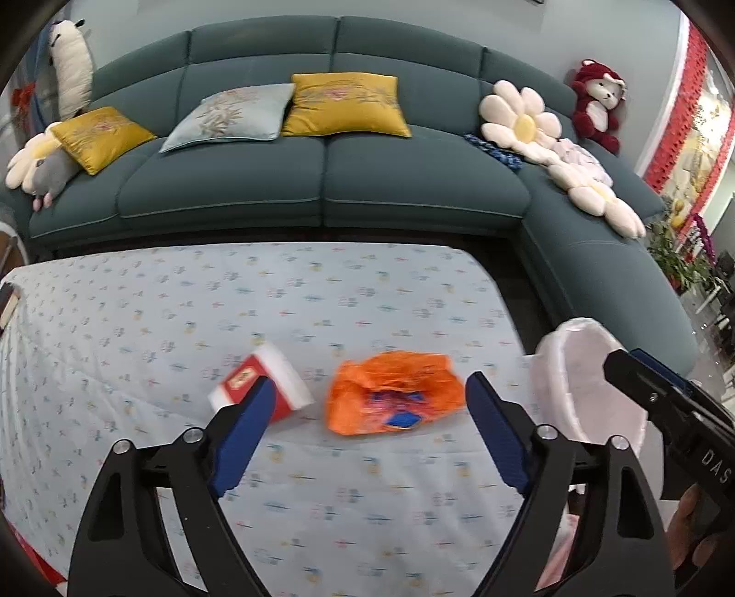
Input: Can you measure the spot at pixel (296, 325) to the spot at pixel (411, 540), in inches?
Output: Close to 10.8 inches.
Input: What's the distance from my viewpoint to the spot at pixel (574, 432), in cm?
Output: It's 24.6 centimeters away.
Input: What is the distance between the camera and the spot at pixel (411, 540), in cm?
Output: Maybe 19.6 centimeters.
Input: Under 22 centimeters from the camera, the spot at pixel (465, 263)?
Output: No.
